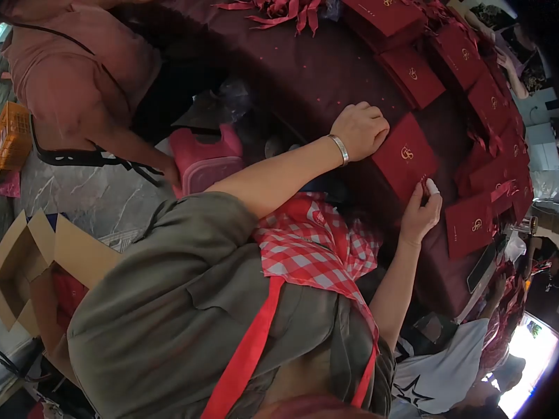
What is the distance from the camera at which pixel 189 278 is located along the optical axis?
0.151m

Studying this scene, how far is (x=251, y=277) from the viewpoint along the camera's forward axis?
0.189 metres

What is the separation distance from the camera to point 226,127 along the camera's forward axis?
68.8 cm

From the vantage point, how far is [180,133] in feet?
2.027

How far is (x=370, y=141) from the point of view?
31.5 centimetres

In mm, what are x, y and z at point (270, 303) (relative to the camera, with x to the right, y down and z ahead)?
(-6, 76, 162)

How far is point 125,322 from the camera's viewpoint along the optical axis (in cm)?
10.0

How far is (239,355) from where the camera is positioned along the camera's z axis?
12.5cm

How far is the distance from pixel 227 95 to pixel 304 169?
1.519ft

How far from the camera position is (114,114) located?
399 millimetres

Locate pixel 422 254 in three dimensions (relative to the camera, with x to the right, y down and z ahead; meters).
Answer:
(0.335, 0.101, 0.408)

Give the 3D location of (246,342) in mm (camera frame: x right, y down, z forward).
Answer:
(-22, 97, 134)

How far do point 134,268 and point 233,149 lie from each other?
60.4 cm

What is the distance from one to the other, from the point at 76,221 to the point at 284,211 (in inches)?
65.88

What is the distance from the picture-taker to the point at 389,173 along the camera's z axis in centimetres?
34.9
